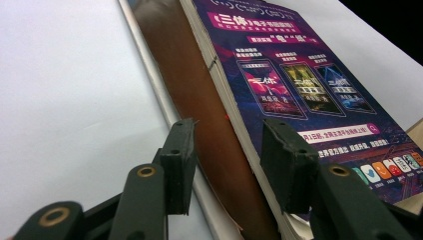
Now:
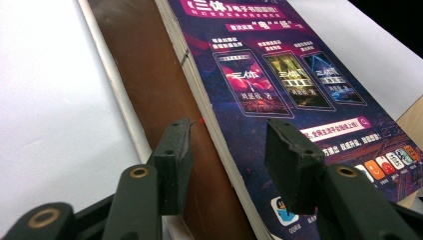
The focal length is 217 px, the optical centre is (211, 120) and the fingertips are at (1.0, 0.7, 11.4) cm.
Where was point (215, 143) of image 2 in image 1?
[239, 136]
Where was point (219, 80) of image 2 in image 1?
[243, 83]
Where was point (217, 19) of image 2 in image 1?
[240, 32]
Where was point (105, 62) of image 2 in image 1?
[147, 64]
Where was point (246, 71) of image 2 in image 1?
[266, 77]
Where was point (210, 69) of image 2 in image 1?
[234, 74]
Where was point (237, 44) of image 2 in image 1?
[257, 54]
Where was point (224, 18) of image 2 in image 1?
[246, 31]
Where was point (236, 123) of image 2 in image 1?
[257, 120]
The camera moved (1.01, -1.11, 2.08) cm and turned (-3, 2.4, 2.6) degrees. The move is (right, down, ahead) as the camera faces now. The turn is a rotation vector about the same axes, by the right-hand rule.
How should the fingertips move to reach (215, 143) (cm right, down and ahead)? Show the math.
In image 1: (239, 136)
Lens distortion: small
Without the rotation = (239, 136) rotated by (3, -2.4, -2.6) degrees = (230, 123)
Shift in y = 123 − 143 = -20 px
Pixels from centre = 123 − 120 = 3 px
Depth = (focal length × move down − pixels from centre × move ahead) ÷ shift = (217 × (-1.11) − 3 × 2.08) ÷ (-20) = (-240.87 − 6.24) ÷ (-20) = -247.11 ÷ (-20) = 12.4 cm
Right of the camera = (x − centre x) × depth ÷ focal length = (215 − 211) × 12.4 ÷ 217 = 0.2 cm
Down from the camera = (y − centre y) × depth ÷ focal length = (143 − 120) × 12.4 ÷ 217 = 1.3 cm
Offset = (right, down, depth) − fingertips = (0.2, 1.3, 12.4) − (1.0, 0.7, 11.4) = (-0.8, 0.6, 1.0) cm
Would the fingertips close on that exact spot? maybe
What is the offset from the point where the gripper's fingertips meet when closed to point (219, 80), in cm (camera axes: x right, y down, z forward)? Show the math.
In image 1: (243, 83)
Lens distortion: small
Without the rotation = (243, 83) rotated by (3, -2.4, -2.6) degrees = (232, 70)
Shift in x = 232 − 219 = 13 px
Pixels from centre = 232 − 211 = 21 px
Depth = (focal length × move right − pixels from centre × move ahead) ÷ shift = (217 × 1.01 − 21 × 2.08) ÷ 13 = (219.17 − 43.68) ÷ 13 = 175.49 ÷ 13 = 13.5 cm
Right of the camera = (x − centre x) × depth ÷ focal length = (219 − 211) × 13.5 ÷ 217 = 0.5 cm
Down from the camera = (y − centre y) × depth ÷ focal length = (80 − 120) × 13.5 ÷ 217 = -2.5 cm
Offset = (right, down, depth) − fingertips = (0.5, -2.5, 13.5) − (1.0, 0.7, 11.4) = (-0.5, -3.2, 2.1) cm
Would the fingertips close on that exact spot? no
